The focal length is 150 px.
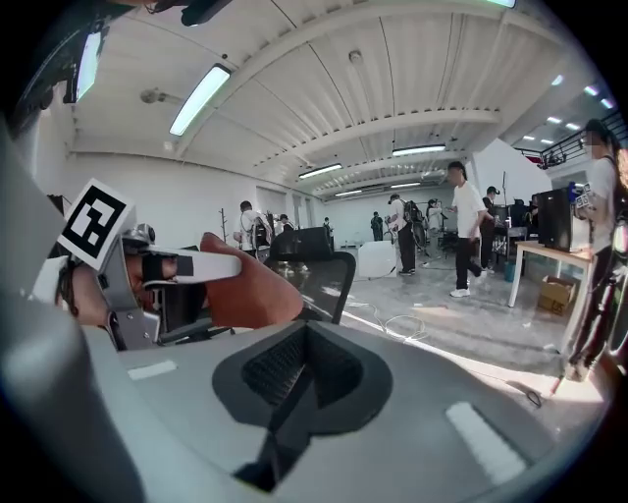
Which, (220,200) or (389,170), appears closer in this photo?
(220,200)

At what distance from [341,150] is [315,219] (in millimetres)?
2627

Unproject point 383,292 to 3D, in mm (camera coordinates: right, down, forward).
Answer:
(1169, 707, 2151)

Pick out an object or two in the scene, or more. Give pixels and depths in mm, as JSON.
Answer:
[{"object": "cloth", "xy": [246, 286], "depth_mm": 165}]

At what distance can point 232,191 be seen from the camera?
10.920 feet

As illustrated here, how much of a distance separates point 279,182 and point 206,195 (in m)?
2.416

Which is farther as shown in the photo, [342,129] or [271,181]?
[271,181]

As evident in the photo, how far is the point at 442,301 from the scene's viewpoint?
4.980 ft

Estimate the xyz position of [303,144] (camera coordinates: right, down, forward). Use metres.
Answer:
(-0.120, -2.210, 2.819)

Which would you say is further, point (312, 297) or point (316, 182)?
point (316, 182)

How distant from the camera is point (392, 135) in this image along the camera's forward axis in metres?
2.492

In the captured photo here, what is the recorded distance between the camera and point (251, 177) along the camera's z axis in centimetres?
384.1

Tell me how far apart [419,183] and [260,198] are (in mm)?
5468

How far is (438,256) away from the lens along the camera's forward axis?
3469 millimetres

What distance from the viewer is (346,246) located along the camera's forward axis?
5.552m

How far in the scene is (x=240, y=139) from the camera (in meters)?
2.349

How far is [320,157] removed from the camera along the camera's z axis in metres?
3.560

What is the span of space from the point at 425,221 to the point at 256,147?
15.161ft
